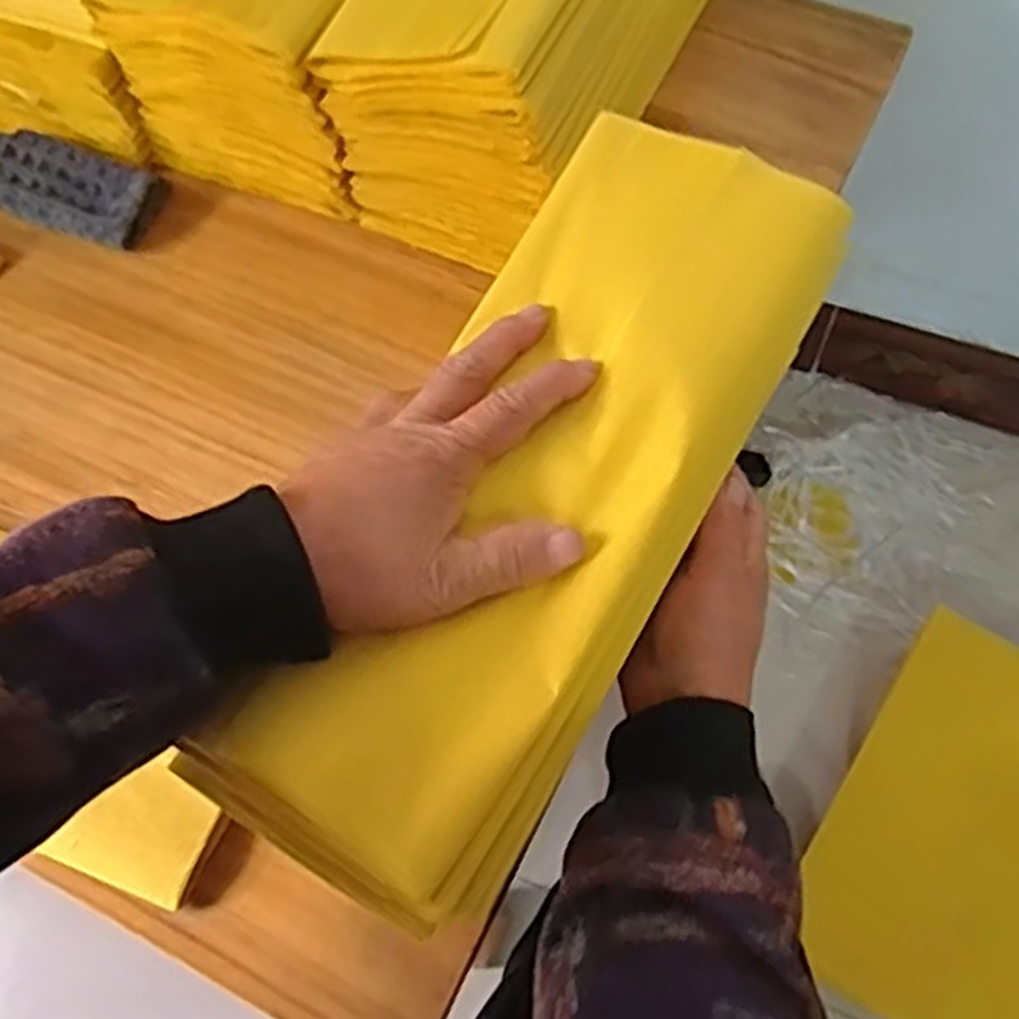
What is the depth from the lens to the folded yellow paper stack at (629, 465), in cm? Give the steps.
Opposite edges: (771, 166), (310, 868)
Actual span parallel to the image plane ~ 32.9 cm
Apparent span = sqrt((771 - 310)**2 + (868 - 166)**2) = 840 px
Focal length ~ 960 px
Depth = focal length * actual span / apparent span = 960 * 32.9 / 840 = 37.6 cm
